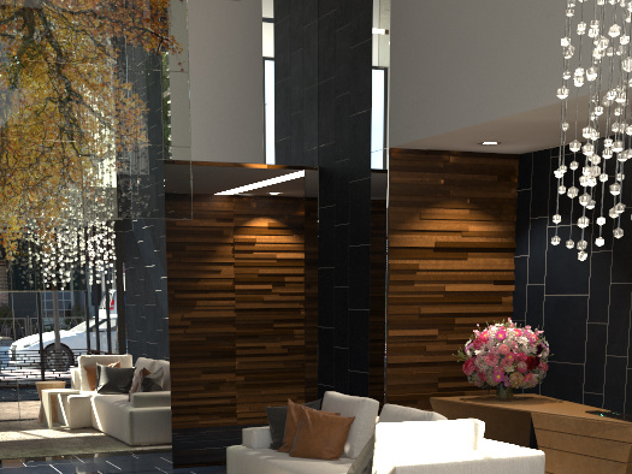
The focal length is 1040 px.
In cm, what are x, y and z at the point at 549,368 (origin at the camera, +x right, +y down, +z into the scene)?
(203, 112, 911)

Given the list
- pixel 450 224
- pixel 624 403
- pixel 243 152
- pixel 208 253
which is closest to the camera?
pixel 624 403

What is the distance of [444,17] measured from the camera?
8.49 m

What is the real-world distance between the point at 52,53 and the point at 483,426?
14.7ft

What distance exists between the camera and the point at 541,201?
30.8 ft

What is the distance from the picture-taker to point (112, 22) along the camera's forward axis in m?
8.70

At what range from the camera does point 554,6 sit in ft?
23.9

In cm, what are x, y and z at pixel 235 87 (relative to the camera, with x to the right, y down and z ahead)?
(-74, -130, 1010)

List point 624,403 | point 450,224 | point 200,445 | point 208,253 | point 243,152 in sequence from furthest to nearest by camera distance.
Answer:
point 208,253, point 200,445, point 243,152, point 450,224, point 624,403

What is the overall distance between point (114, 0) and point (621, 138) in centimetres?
403

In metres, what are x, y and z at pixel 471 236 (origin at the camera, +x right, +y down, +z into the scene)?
(1.36, 0.01, 9.50)

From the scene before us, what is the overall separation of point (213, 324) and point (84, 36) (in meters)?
5.08

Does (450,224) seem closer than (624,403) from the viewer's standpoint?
No

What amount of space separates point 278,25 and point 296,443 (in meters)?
4.28

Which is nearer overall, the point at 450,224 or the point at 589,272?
the point at 589,272

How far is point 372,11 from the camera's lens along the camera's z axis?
31.2 feet

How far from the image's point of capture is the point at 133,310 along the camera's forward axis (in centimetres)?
956

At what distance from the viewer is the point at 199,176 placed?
11.1 metres

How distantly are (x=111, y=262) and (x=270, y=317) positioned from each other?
4043 mm

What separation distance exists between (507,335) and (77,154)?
3.68m

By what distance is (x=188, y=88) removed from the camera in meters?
8.94

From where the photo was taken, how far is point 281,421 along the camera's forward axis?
8.01 metres

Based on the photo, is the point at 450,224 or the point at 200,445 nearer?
the point at 450,224
